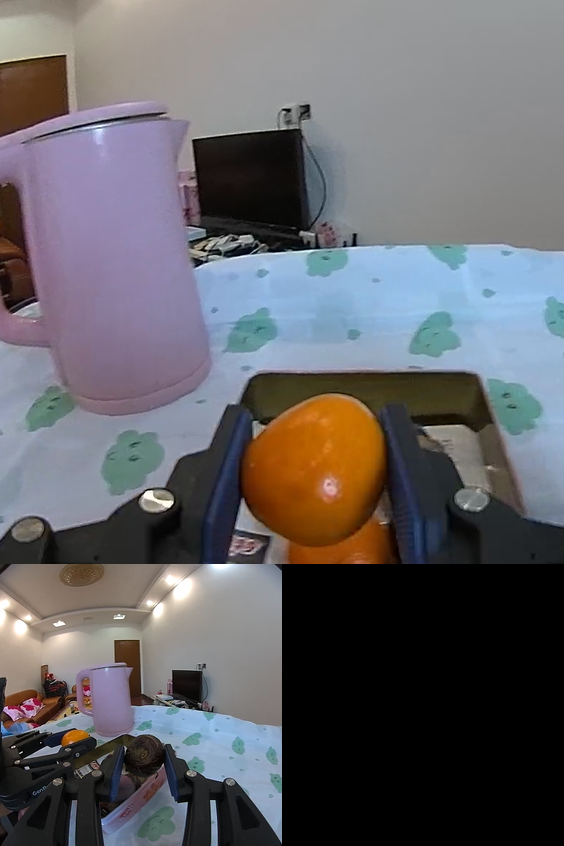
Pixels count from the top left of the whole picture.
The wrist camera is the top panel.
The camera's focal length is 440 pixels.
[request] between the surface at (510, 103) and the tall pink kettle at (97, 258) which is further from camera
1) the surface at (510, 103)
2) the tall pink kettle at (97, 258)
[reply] 1
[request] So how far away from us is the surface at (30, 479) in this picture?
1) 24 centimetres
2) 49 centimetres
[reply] 1
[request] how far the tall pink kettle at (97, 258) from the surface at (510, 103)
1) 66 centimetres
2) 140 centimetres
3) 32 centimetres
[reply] 2
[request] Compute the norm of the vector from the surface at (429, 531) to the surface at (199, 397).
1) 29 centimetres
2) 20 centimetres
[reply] 1
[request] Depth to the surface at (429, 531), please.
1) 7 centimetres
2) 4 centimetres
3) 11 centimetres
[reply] 1
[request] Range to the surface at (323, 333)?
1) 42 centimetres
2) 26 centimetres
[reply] 1
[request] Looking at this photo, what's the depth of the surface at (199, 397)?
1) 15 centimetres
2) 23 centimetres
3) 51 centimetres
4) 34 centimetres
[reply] 4
